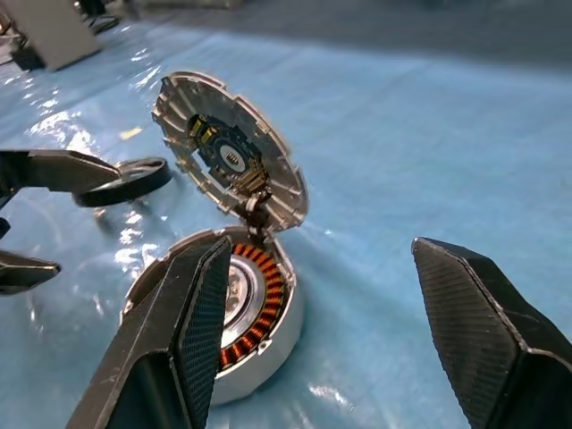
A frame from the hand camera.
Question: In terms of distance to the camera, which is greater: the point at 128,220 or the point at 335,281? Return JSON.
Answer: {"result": "point at 128,220"}

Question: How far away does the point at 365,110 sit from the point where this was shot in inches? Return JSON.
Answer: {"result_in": 12.3}

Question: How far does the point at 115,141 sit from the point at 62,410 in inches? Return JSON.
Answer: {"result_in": 11.6}

